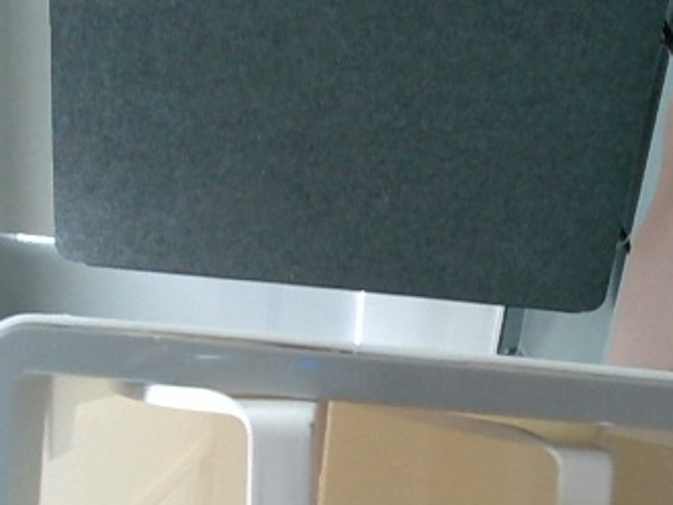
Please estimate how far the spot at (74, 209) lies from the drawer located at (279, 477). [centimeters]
~268.0 cm.
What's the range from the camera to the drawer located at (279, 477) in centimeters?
~15.1 cm.
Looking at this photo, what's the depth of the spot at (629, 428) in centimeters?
~17.0 cm.
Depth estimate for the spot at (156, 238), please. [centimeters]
~268.7 cm.
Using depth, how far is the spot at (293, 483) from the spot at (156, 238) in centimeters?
~260.7 cm.
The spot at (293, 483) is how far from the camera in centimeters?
~15.1 cm.
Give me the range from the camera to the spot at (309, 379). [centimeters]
~16.6 cm.
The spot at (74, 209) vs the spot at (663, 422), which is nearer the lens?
The spot at (663, 422).
